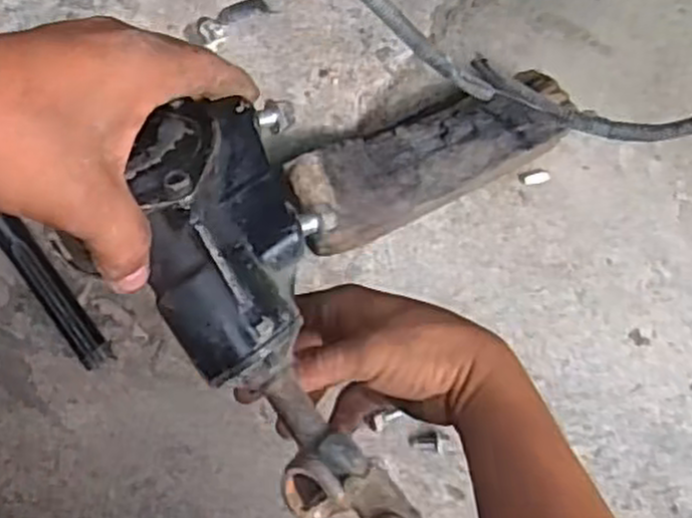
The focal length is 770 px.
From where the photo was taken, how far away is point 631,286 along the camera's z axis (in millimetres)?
767

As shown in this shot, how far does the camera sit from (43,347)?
2.144 feet

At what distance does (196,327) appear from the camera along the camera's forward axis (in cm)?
32.1

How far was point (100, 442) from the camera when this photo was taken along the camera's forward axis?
0.654 meters

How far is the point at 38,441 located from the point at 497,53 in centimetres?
56.5

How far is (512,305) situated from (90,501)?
399 millimetres

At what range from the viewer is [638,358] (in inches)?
29.62

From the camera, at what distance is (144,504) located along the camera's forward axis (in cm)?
65.2

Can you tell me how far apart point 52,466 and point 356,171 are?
353 millimetres

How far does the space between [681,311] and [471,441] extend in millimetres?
387

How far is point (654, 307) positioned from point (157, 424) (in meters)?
0.450

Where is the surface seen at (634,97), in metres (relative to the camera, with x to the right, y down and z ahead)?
(0.280, -0.165, 0.814)

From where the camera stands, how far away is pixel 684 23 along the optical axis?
0.840 m

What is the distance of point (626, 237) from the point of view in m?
0.779

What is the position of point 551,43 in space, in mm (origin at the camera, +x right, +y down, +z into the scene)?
(205, -221, 805)

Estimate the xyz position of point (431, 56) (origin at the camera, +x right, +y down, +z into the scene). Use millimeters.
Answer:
(49, -119, 452)

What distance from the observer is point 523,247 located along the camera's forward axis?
752mm

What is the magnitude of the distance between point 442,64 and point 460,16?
36.5 centimetres
